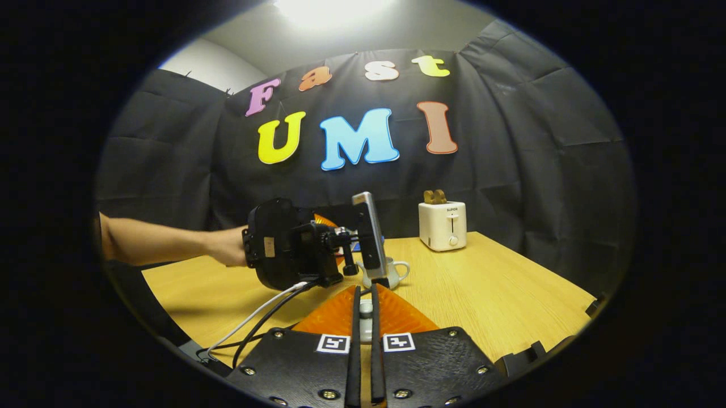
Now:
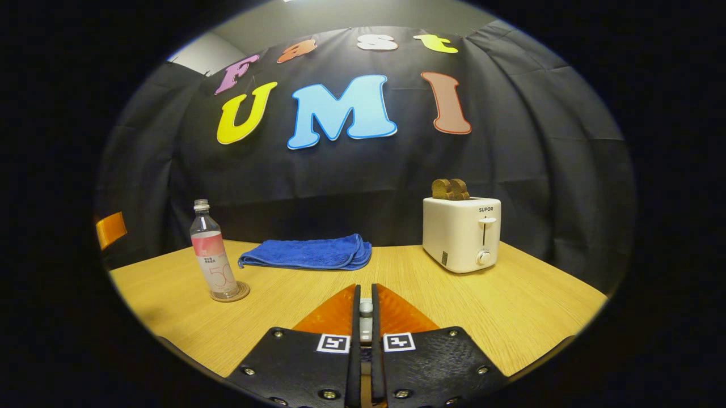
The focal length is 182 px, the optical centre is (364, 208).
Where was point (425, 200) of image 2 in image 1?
[419, 205]
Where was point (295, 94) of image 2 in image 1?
[322, 124]
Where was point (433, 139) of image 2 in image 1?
[427, 158]
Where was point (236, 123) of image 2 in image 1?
[275, 146]
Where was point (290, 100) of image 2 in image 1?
[318, 128]
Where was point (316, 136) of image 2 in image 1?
[342, 160]
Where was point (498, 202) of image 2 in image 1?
[463, 204]
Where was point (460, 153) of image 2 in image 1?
[449, 168]
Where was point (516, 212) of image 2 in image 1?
[495, 212]
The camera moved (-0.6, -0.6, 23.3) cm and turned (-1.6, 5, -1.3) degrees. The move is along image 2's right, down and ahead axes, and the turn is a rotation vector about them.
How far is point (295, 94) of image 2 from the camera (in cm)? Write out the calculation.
Match in image 1: (322, 124)
Lens distortion: too large to triangulate
Depth by eye ~ 50.6 cm
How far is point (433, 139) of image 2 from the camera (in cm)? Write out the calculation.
Match in image 1: (427, 158)
Lens distortion: too large to triangulate
Depth by eye ~ 49.3 cm
